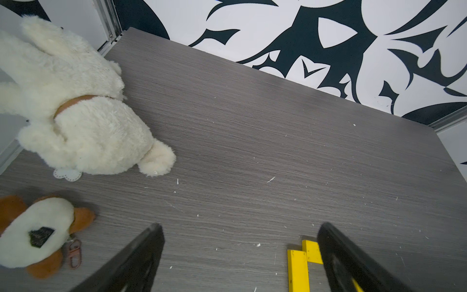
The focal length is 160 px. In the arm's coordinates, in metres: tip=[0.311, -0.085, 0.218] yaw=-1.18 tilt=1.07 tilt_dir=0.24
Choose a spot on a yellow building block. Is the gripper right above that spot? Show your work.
Yellow building block: at (299, 281)
Where the gripper would land: (202, 248)
Gap right in the picture ~ 0.155 m
Gap up in the picture ~ -0.041 m
Picture right, in the arm's axes = (cos(yaw), sin(yaw)) = (cos(-1.18), sin(-1.18)) = (0.381, -0.925)
Picture up, in the arm's axes = (-sin(yaw), cos(yaw)) = (0.925, 0.381)
Move = gap right * picture right + gap up * picture up = 0.155 * (0.381, -0.925) + (-0.041) * (0.925, 0.381) = (0.021, -0.159) m
New position = tip + move = (0.311, -0.085) + (0.021, -0.159) = (0.332, -0.244) m
Distance to move = sqrt(0.021**2 + (-0.159)**2) = 0.160 m
Lined up (within 0.02 m)? 0.160 >= 0.02, so no
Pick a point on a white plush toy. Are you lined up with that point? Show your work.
White plush toy: at (85, 132)
Where the gripper would land: (202, 248)
Gap right in the picture ~ -0.167 m
Gap up in the picture ~ 0.112 m
Picture right, in the arm's axes = (cos(yaw), sin(yaw)) = (cos(-1.18), sin(-1.18)) = (0.381, -0.925)
Picture up, in the arm's axes = (-sin(yaw), cos(yaw)) = (0.925, 0.381)
Move = gap right * picture right + gap up * picture up = -0.167 * (0.381, -0.925) + 0.112 * (0.925, 0.381) = (0.040, 0.197) m
New position = tip + move = (0.311, -0.085) + (0.040, 0.197) = (0.351, 0.112) m
Distance to move = sqrt(0.040**2 + 0.197**2) = 0.201 m
Lined up (within 0.02 m)? 0.201 >= 0.02, so no
